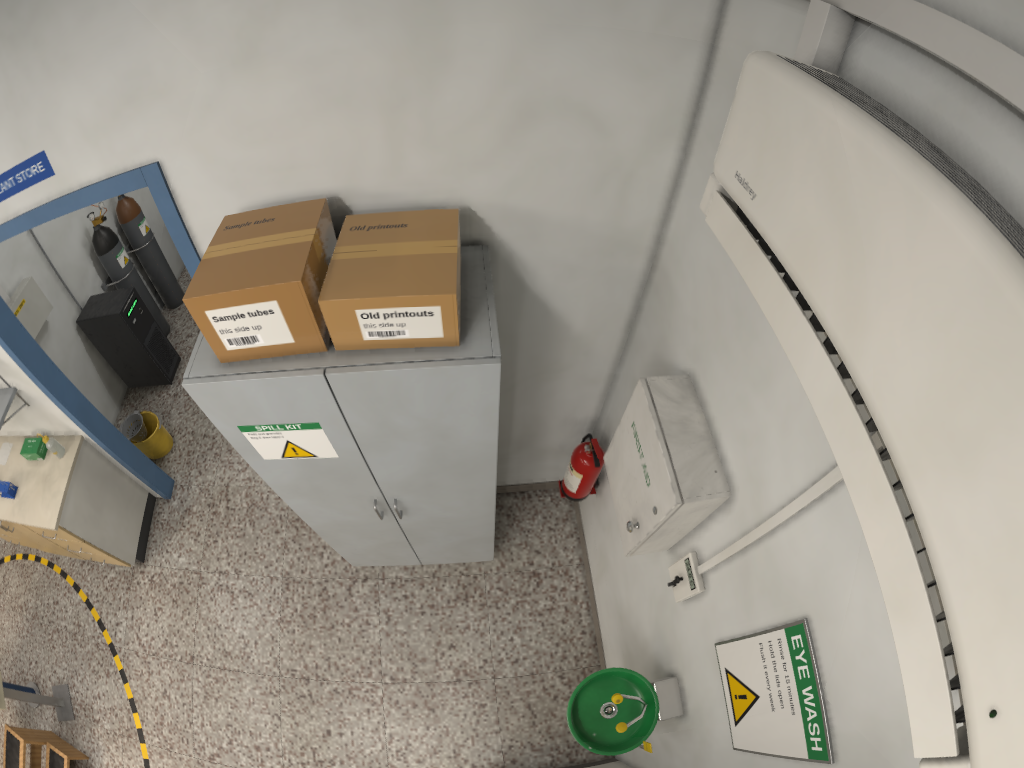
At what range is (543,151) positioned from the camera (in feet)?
3.42

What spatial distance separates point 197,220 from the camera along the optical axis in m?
1.03

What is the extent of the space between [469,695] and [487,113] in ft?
8.20

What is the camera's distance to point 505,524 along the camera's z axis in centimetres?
260.2

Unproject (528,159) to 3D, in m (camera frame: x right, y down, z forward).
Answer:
(0.041, -0.562, 1.057)

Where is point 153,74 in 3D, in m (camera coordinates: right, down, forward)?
(-0.842, -0.727, 0.668)

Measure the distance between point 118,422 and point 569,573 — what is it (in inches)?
143.72

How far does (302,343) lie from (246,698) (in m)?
2.28

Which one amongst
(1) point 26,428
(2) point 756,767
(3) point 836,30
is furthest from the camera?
(1) point 26,428

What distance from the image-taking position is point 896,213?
30.5cm

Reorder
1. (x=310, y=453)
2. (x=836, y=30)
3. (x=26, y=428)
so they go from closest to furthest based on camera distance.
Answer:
(x=836, y=30)
(x=310, y=453)
(x=26, y=428)

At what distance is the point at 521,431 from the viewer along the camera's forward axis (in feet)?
7.05

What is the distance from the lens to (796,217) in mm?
459

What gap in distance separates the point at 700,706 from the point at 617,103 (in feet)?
5.44

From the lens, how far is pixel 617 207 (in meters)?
1.20

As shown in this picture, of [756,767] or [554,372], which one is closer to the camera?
[756,767]

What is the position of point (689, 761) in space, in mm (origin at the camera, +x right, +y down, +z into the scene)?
(572, 1217, 1051)

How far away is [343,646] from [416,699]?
491mm

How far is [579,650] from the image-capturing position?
2.18m

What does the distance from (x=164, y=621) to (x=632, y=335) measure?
10.167ft

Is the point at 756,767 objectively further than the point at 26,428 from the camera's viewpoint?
No

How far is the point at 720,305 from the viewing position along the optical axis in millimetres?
1002
